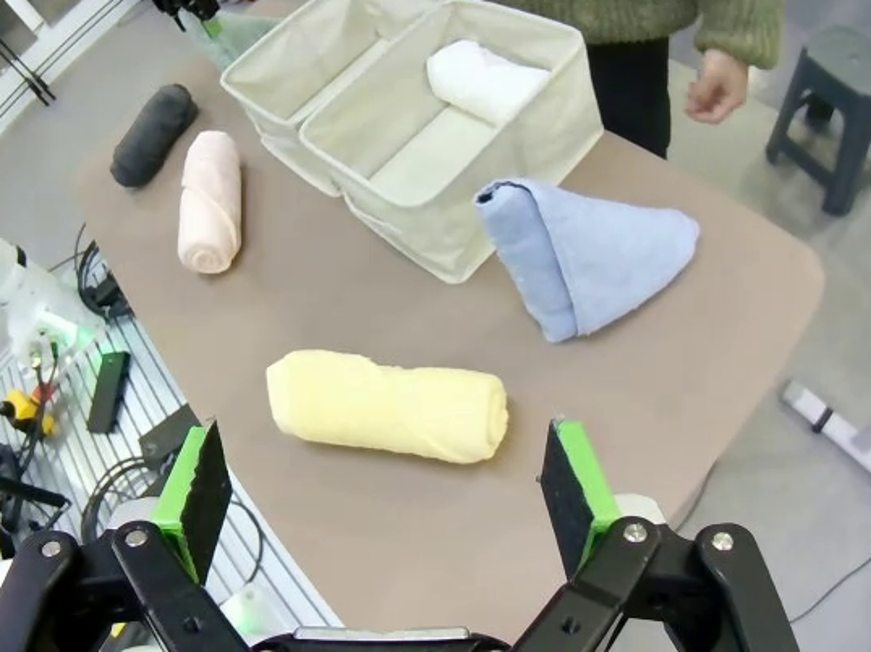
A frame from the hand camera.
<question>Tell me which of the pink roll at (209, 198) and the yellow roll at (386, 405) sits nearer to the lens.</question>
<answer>The yellow roll is closer to the camera.</answer>
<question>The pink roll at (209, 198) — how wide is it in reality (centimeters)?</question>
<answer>8.8 centimeters or so.</answer>
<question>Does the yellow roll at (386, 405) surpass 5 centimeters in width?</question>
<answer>yes</answer>
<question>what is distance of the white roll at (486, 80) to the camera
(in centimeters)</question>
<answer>It's roughly 67.4 centimeters from the lens.</answer>
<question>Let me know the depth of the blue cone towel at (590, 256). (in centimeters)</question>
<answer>The depth is 48.2 centimeters.</answer>
